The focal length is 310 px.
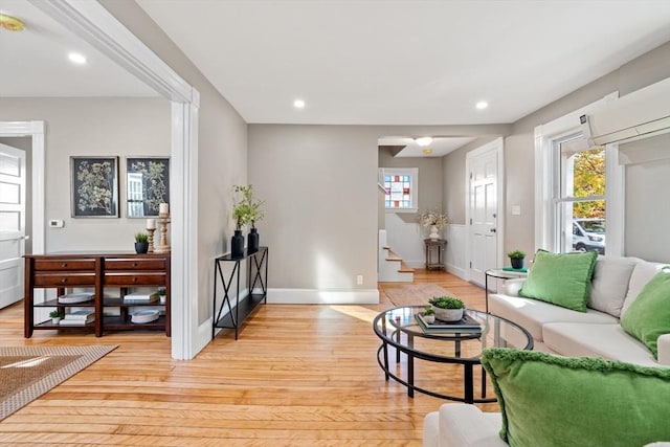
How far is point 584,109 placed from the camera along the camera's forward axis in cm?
288

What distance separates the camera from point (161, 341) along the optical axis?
2828 millimetres

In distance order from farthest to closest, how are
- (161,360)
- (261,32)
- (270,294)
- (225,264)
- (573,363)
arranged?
1. (270,294)
2. (225,264)
3. (161,360)
4. (261,32)
5. (573,363)

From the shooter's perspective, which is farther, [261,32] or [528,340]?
[261,32]

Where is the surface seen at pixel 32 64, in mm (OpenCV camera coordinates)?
(-2533, -1334, 2590)

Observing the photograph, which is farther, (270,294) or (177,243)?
(270,294)

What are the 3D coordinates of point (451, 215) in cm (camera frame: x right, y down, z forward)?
(235, -17, 623)

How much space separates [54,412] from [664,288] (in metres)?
3.57

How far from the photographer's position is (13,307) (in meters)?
3.86

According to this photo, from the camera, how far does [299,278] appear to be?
4.09m

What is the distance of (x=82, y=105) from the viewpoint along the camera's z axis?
10.6ft

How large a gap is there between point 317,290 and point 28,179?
168 inches

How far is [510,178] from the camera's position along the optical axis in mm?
4043

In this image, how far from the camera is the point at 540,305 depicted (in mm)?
2395

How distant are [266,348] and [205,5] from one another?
254 cm

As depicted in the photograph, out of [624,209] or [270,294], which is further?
[270,294]

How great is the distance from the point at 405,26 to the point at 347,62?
0.58m

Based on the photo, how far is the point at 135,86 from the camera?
2.99 metres

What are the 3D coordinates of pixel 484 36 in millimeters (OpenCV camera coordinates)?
(1017, -1277, 2105)

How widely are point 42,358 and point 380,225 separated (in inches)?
185

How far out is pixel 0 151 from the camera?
382 cm

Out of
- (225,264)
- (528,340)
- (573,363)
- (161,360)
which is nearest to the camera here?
(573,363)

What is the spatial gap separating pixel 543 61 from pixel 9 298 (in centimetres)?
632
